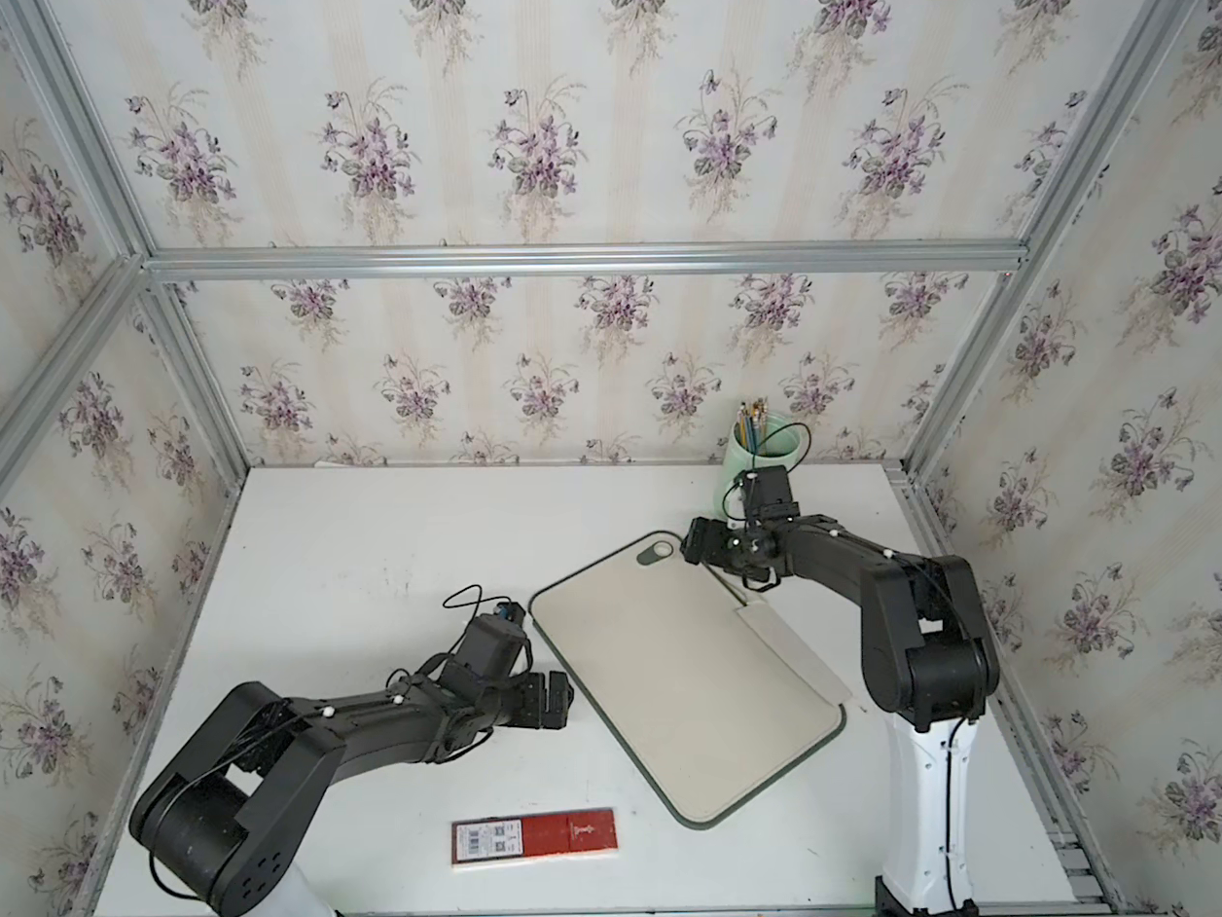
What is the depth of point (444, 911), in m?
0.80
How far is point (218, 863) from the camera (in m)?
0.44
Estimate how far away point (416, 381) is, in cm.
115.3
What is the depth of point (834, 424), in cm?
122.8
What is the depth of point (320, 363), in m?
1.12
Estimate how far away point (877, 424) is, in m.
1.22
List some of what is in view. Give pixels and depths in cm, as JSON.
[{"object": "utensils in cup", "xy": [752, 419], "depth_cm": 104.9}, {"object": "red flat box", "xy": [516, 836], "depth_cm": 82.4}]
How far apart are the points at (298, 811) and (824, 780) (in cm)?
67.7
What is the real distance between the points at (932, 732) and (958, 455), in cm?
73.0
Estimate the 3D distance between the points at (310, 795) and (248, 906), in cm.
7.9
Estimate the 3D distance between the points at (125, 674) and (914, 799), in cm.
95.2
